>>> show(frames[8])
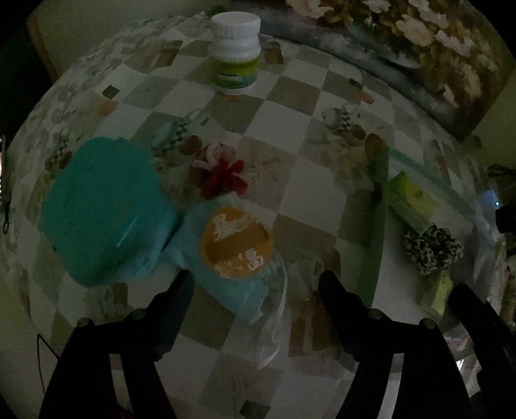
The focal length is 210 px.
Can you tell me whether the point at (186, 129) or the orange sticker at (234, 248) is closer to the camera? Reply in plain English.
The orange sticker at (234, 248), by the look of it.
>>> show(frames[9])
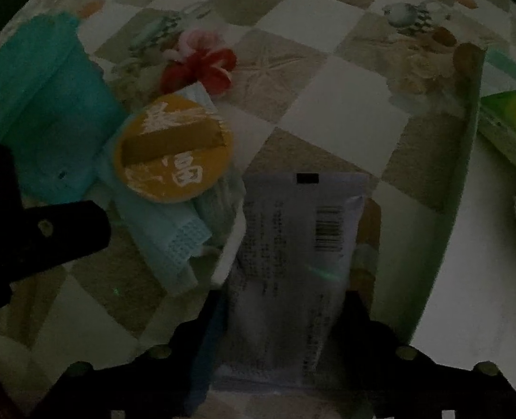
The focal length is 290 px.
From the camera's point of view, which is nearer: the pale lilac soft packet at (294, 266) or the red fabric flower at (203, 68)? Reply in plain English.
The pale lilac soft packet is closer to the camera.
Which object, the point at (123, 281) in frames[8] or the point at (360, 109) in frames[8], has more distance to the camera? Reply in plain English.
The point at (360, 109) in frames[8] is farther.
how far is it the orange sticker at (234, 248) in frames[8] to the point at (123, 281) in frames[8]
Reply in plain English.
Estimated: 8.1 centimetres.
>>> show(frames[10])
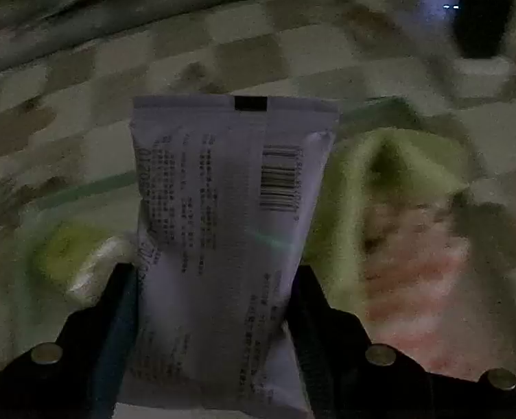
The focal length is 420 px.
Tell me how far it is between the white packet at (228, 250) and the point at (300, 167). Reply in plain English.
About 3.0 centimetres, straight-line.
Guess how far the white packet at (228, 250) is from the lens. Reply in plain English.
About 11.6 centimetres from the camera.
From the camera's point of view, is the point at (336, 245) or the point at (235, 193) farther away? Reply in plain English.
The point at (336, 245), I'd say.
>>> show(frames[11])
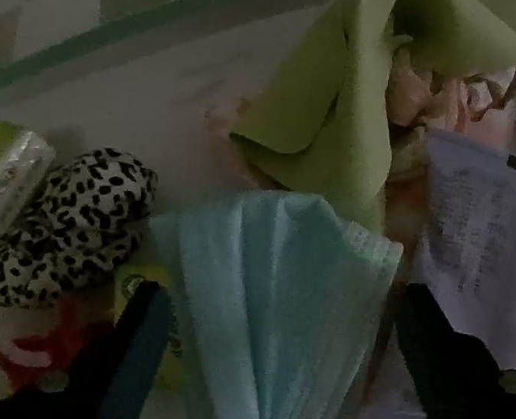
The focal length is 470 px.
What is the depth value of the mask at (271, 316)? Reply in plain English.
I'd estimate 12.9 centimetres.
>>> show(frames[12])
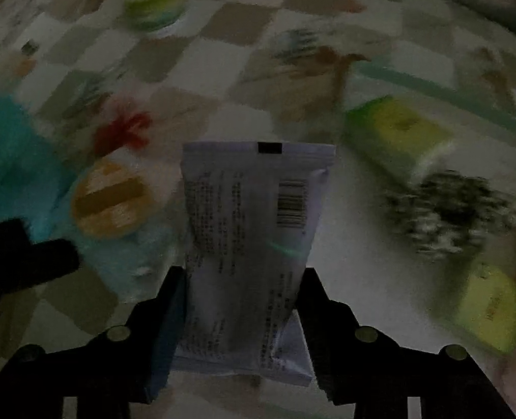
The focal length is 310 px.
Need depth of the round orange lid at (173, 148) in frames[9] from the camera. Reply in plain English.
11.6 centimetres, roughly.
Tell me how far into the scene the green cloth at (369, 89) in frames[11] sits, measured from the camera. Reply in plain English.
Looks like 13.3 centimetres.
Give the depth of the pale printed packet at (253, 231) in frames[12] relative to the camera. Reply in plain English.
I'd estimate 11.2 centimetres.
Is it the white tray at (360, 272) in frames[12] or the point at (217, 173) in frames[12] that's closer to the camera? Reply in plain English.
the point at (217, 173) in frames[12]
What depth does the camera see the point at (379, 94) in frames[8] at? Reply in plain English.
About 26.8 centimetres from the camera.
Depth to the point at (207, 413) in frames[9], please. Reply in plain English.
Around 11.4 centimetres.
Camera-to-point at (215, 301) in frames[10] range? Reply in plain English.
The depth is 11.6 centimetres.
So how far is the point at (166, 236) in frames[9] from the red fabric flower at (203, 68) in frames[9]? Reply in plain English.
Around 9.7 centimetres.
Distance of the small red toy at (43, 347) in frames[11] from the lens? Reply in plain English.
Roughly 16.2 centimetres from the viewpoint.
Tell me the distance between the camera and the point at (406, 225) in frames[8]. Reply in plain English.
I'd say 19.1 centimetres.
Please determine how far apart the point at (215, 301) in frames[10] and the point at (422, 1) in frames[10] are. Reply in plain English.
My estimate is 36.5 centimetres.
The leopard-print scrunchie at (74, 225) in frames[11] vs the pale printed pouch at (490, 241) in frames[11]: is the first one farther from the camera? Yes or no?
Yes
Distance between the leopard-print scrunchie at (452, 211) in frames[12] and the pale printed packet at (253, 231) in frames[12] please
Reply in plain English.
About 13.2 centimetres, straight-line.
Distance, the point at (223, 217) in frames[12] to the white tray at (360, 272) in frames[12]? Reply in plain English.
Best guess: 10.8 centimetres.
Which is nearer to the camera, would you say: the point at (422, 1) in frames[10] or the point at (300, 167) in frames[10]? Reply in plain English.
The point at (300, 167) in frames[10], by the look of it.
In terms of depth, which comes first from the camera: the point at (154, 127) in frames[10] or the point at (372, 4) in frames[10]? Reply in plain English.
I'd say the point at (154, 127) in frames[10].
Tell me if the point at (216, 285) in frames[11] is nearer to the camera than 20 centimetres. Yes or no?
Yes
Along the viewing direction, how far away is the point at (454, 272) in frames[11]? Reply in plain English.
Roughly 13.8 centimetres from the viewpoint.
